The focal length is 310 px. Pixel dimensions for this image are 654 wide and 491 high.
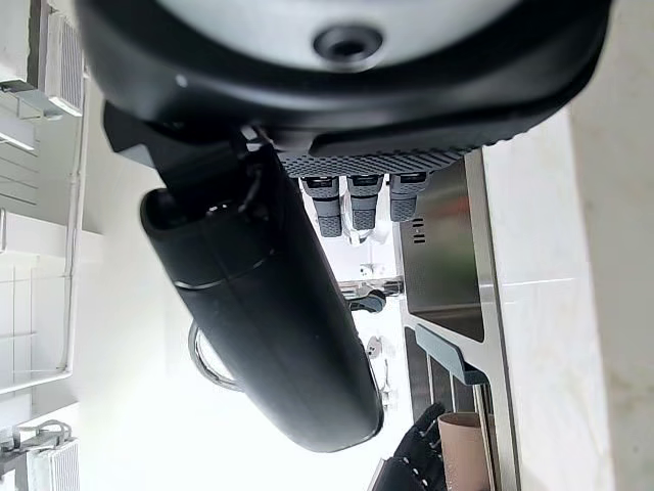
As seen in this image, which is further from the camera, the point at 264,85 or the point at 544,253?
the point at 544,253

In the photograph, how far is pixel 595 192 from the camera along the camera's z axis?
5.85 inches

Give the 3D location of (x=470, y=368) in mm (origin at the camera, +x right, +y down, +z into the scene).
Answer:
(141, 110, 302)

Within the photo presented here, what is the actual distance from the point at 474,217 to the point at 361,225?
0.123 m

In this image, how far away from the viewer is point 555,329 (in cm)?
16.8

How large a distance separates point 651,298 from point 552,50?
160 mm

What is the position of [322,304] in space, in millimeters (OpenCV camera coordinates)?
(-1, 10, 63)

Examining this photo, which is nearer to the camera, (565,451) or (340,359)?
(340,359)

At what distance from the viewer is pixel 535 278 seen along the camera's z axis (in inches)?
7.10

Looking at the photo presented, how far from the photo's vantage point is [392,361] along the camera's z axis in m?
0.802

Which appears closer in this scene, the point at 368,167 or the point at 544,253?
the point at 368,167

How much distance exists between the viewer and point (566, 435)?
0.545 feet

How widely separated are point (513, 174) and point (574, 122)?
45mm

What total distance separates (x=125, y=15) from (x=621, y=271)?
201mm

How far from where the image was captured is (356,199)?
0.504 feet

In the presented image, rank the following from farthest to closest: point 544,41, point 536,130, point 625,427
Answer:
point 536,130, point 625,427, point 544,41

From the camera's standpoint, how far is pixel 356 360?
0.242ft

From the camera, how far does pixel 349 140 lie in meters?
0.062

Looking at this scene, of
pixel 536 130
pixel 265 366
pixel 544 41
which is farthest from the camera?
pixel 536 130

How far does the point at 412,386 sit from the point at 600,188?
0.500m

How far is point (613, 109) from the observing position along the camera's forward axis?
15.0cm

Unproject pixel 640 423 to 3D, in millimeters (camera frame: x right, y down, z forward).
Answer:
(145, 77, 139)

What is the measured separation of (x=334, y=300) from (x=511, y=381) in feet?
0.722
